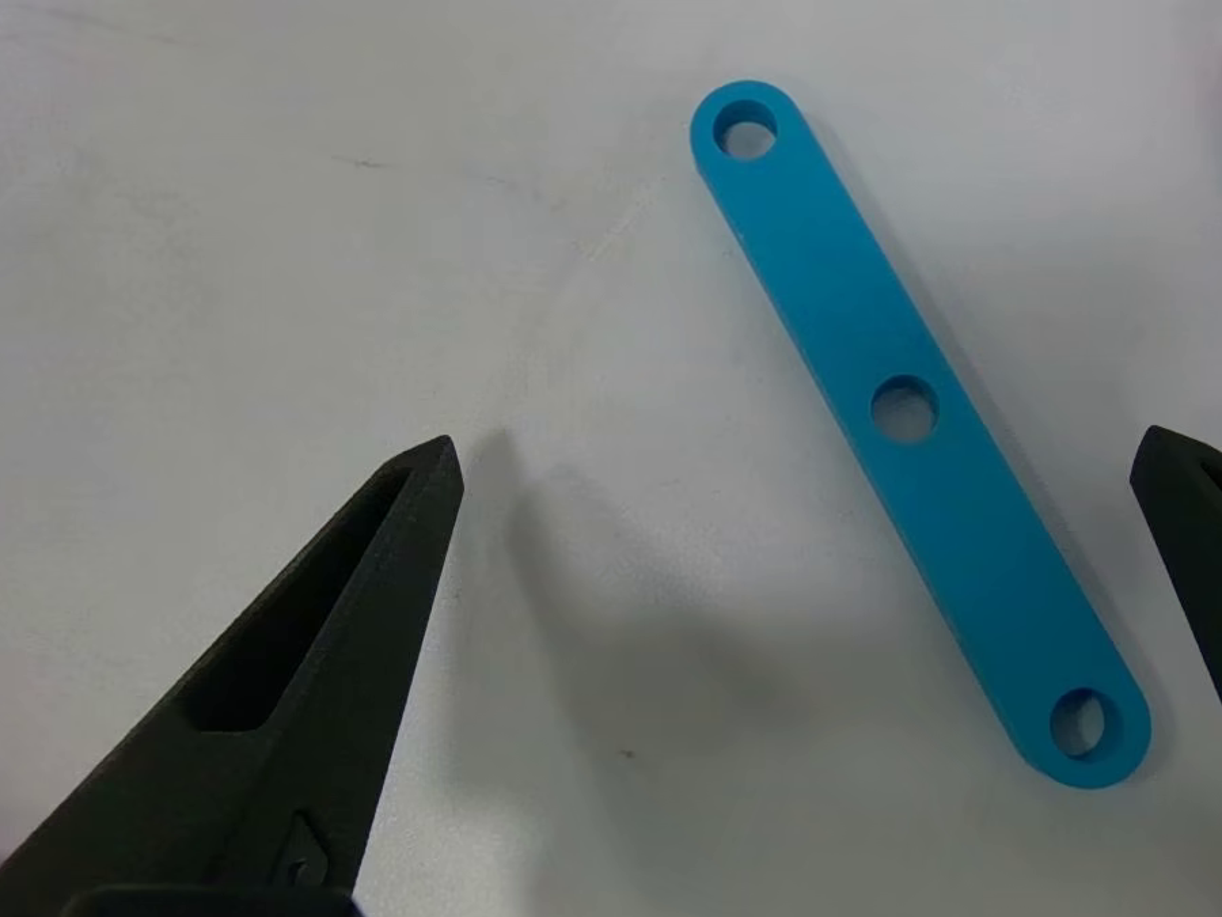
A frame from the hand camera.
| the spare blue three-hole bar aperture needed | 0.018 m. |
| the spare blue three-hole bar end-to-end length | 0.117 m. |
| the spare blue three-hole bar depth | 0.132 m. |
